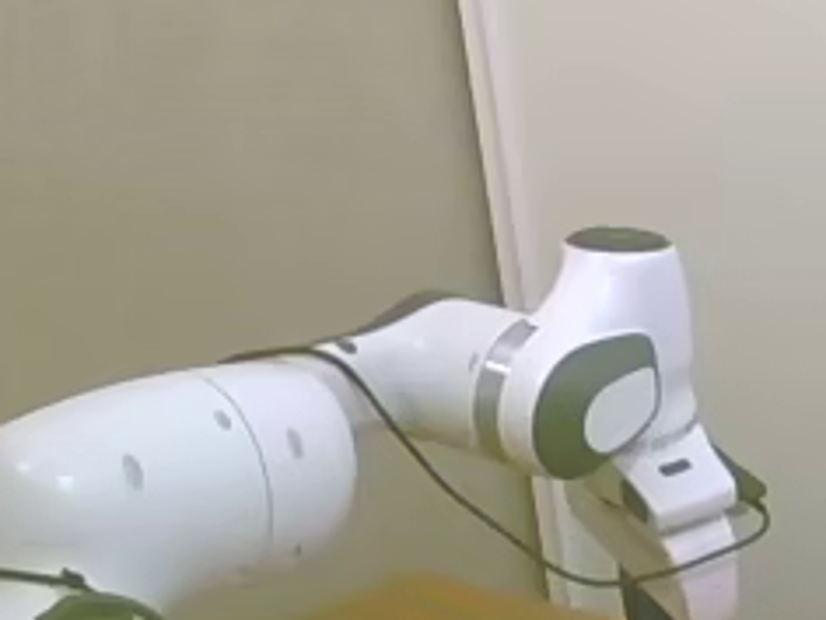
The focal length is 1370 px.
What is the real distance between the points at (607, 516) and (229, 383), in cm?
41.1
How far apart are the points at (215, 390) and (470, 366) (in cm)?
23.0
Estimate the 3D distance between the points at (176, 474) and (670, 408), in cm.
39.3
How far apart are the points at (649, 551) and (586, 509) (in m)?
0.106
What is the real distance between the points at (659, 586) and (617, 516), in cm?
6.8
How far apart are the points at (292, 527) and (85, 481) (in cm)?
10.3
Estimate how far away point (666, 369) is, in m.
0.888
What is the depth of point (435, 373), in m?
0.848
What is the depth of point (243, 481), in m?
0.609
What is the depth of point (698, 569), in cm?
89.5
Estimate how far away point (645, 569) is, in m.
0.952
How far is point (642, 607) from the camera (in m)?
1.001
